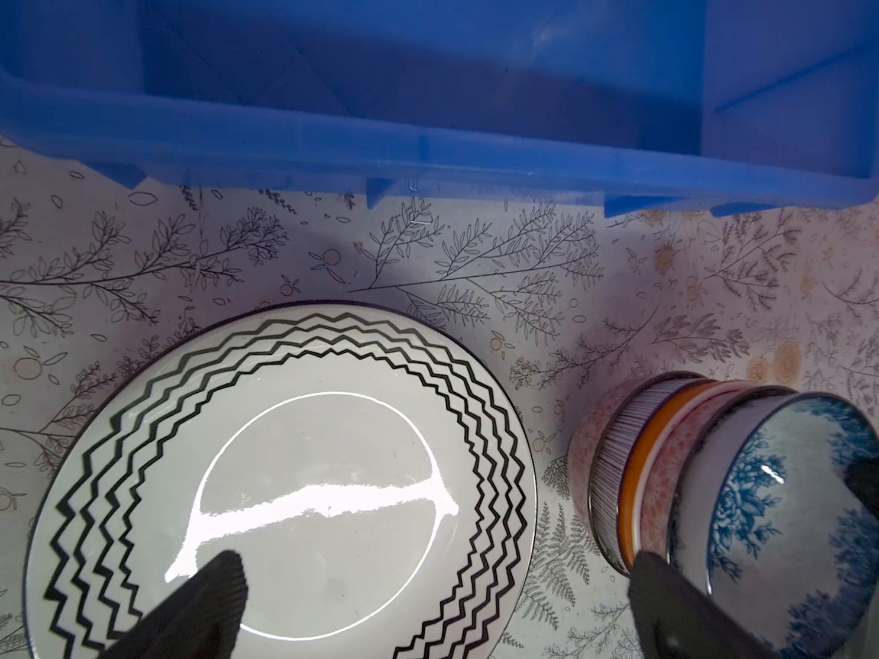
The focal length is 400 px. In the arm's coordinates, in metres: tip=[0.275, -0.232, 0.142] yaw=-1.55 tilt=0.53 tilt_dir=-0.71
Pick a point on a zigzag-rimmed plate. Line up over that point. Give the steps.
Zigzag-rimmed plate: at (316, 441)
Where the gripper would land: (352, 434)
Gap right in the picture ~ -0.017 m
Gap up in the picture ~ -0.001 m
Picture right, in the arm's axes = (cos(yaw), sin(yaw)) = (cos(-1.55), sin(-1.55)) = (0.021, -1.000)
Picture up, in the arm's axes = (-sin(yaw), cos(yaw)) = (1.000, 0.021)
Move = gap right * picture right + gap up * picture up = -0.017 * (0.021, -1.000) + (-0.001) * (1.000, 0.021) = (-0.001, 0.017) m
Target = tip + move = (0.275, -0.232) + (-0.001, 0.017) = (0.274, -0.215) m
Distance to move = sqrt((-0.001)**2 + 0.017**2) = 0.017 m
Lined up before the move (within 0.02 m)? 0.017 < 0.02, so yes
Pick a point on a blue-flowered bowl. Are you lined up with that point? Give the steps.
Blue-flowered bowl: at (797, 542)
Where the gripper would land: (352, 434)
Gap right in the picture ~ 0.218 m
Gap up in the picture ~ -0.056 m
Picture right, in the arm's axes = (cos(yaw), sin(yaw)) = (cos(-1.55), sin(-1.55)) = (0.021, -1.000)
Picture up, in the arm's axes = (-sin(yaw), cos(yaw)) = (1.000, 0.021)
Move = gap right * picture right + gap up * picture up = 0.218 * (0.021, -1.000) + (-0.056) * (1.000, 0.021) = (-0.051, -0.219) m
Target = tip + move = (0.275, -0.232) + (-0.051, -0.219) = (0.224, -0.451) m
Distance to move = sqrt((-0.051)**2 + (-0.219)**2) = 0.225 m
Lined up (within 0.02 m)? 0.225 >= 0.02, so no
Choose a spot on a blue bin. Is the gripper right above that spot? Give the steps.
Blue bin: at (675, 90)
Where the gripper would land: (352, 434)
Gap right in the picture ~ 0.220 m
Gap up in the picture ~ 0.196 m
Picture right, in the arm's axes = (cos(yaw), sin(yaw)) = (cos(-1.55), sin(-1.55)) = (0.021, -1.000)
Picture up, in the arm's axes = (-sin(yaw), cos(yaw)) = (1.000, 0.021)
Move = gap right * picture right + gap up * picture up = 0.220 * (0.021, -1.000) + 0.196 * (1.000, 0.021) = (0.201, -0.216) m
Target = tip + move = (0.275, -0.232) + (0.201, -0.216) = (0.476, -0.448) m
Distance to move = sqrt(0.201**2 + (-0.216)**2) = 0.295 m
Lined up (within 0.02 m)? 0.295 >= 0.02, so no
